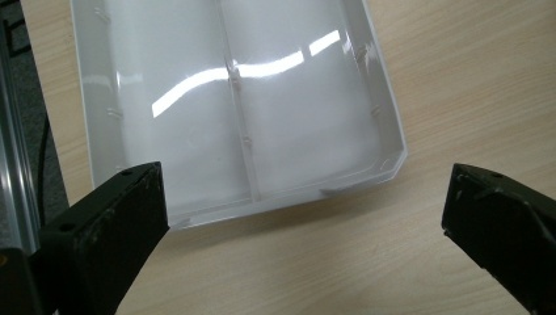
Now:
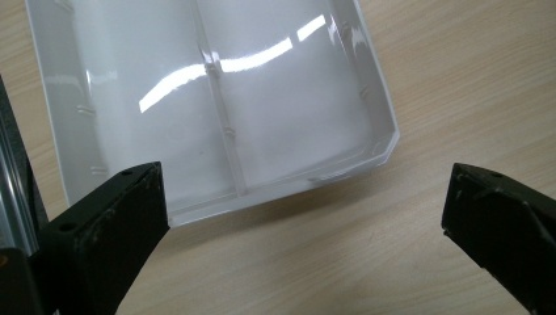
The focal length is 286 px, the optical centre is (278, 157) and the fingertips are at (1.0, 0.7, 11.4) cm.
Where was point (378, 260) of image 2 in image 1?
[381, 271]
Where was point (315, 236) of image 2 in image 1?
[322, 245]
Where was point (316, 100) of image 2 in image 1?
[329, 114]
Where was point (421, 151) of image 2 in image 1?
[427, 170]
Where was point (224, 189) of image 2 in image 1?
[240, 194]
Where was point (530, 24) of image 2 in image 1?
[535, 57]
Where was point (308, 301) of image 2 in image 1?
[312, 307]
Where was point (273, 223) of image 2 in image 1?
[283, 230]
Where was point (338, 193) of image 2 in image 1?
[346, 205]
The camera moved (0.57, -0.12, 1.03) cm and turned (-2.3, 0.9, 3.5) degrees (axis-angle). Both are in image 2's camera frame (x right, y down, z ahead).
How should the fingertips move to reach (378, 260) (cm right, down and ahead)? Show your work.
Same point in image 1: (381, 271)
Lens distortion: small
Without the rotation = (381, 271) rotated by (2.3, -0.9, -3.5) degrees = (381, 251)
Parallax in y = 251 - 260 = -9 px, too small to triangulate
Depth ~ 16.1 cm
Right of the camera = (x - centre x) * depth / focal length = (378 - 278) * 16.1 / 286 = 5.6 cm
Down from the camera = (y - centre y) * depth / focal length = (260 - 157) * 16.1 / 286 = 5.8 cm
Offset = (right, down, depth) - fingertips = (5.6, 5.8, 16.1) - (1.0, 0.7, 11.4) = (4.6, 5.1, 4.7) cm
Between the fingers? no
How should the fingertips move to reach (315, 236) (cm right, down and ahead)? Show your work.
Same point in image 1: (322, 245)
Lens distortion: small
Without the rotation = (322, 245) rotated by (2.3, -0.9, -3.5) degrees = (322, 230)
Parallax in x = 322 - 315 = 7 px, too small to triangulate
Depth ~ 16.5 cm
Right of the camera = (x - centre x) * depth / focal length = (315 - 278) * 16.5 / 286 = 2.1 cm
Down from the camera = (y - centre y) * depth / focal length = (236 - 157) * 16.5 / 286 = 4.6 cm
Offset = (right, down, depth) - fingertips = (2.1, 4.6, 16.5) - (1.0, 0.7, 11.4) = (1.1, 3.9, 5.1) cm
Between the fingers? no
